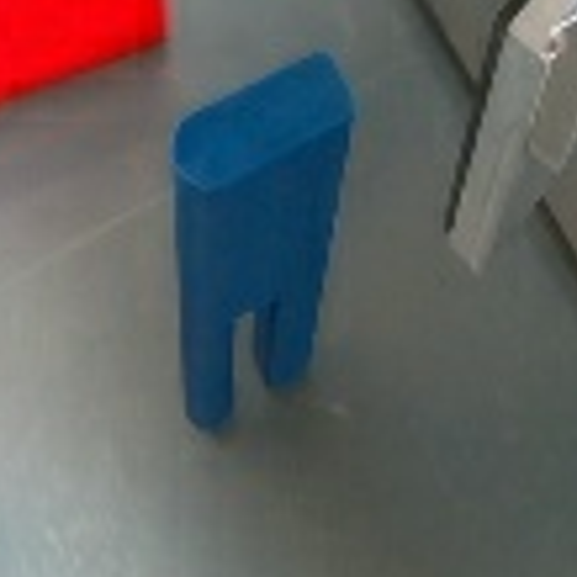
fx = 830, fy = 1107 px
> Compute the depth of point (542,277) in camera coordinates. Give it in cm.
27.9 centimeters
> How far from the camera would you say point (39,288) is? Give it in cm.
26.2 centimeters
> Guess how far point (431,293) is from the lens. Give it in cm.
27.4 centimeters
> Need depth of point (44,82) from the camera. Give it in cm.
28.8 centimeters
